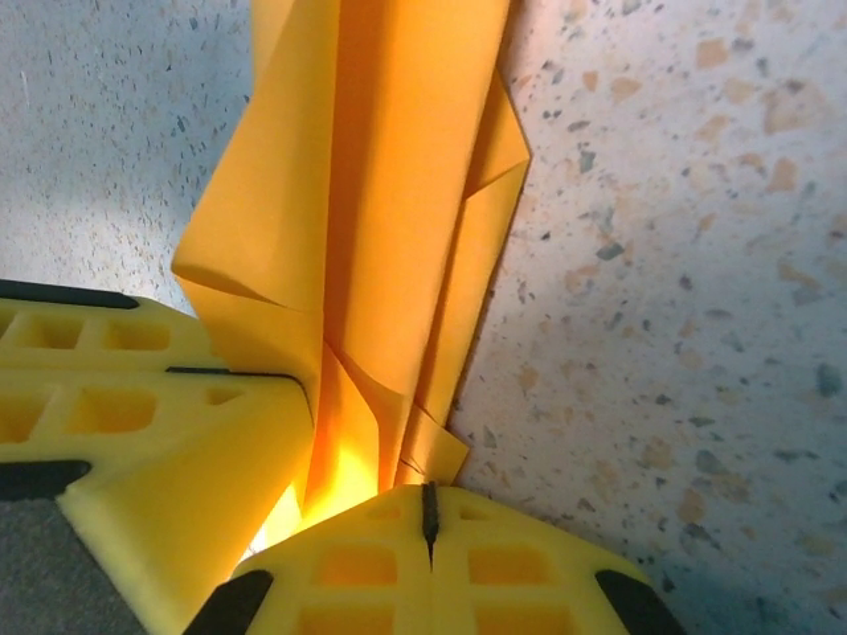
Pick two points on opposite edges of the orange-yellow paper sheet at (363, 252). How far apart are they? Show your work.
Real size ≈ 4.2 cm
Edge pixels: (193, 217), (489, 279)
Size in pixels = √((489 - 193)² + (279 - 217)²) = 302 px
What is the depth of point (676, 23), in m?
0.055
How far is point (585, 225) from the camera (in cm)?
6.7
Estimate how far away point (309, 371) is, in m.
0.088
